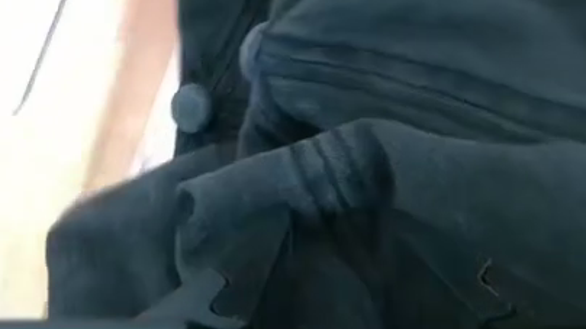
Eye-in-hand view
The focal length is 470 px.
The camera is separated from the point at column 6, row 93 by 19 centimetres.
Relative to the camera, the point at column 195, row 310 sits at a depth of 6 centimetres.
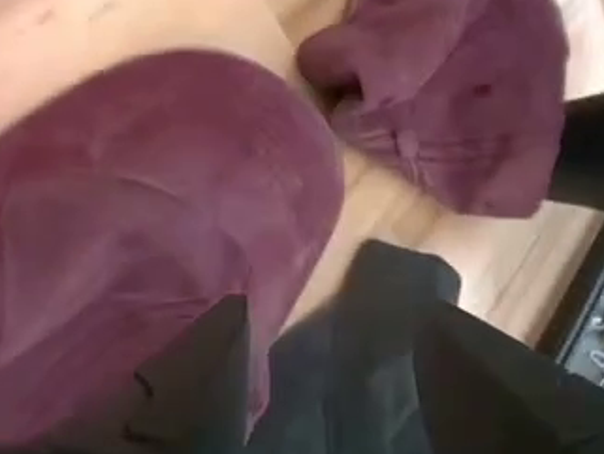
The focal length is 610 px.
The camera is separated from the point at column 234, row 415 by 8 centimetres.
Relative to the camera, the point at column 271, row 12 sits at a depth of 29 centimetres.
